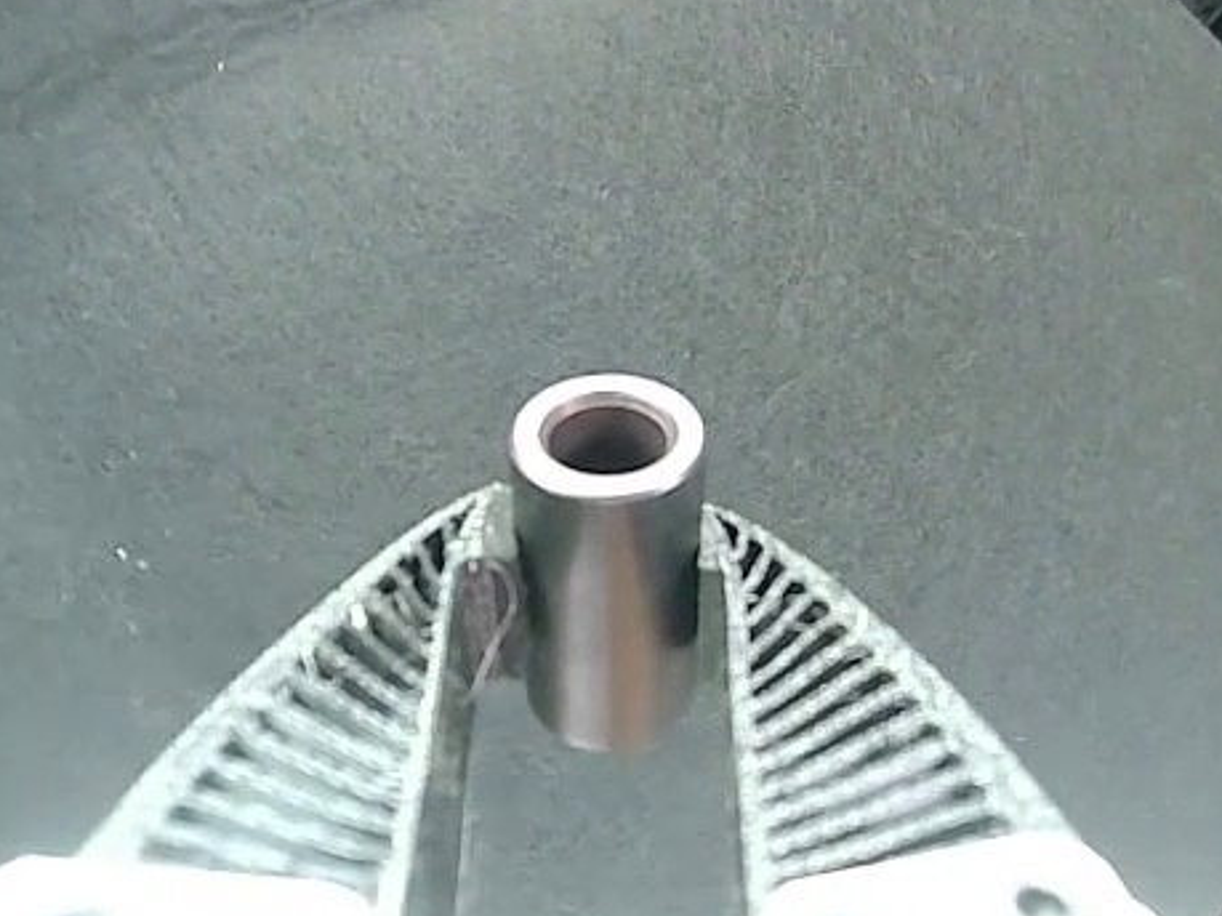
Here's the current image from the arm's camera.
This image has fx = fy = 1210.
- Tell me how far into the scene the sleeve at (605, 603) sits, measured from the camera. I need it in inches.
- 4.8 inches.
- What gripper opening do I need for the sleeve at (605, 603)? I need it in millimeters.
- 18 millimeters.
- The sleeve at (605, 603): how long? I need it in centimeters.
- 4.1 centimeters.
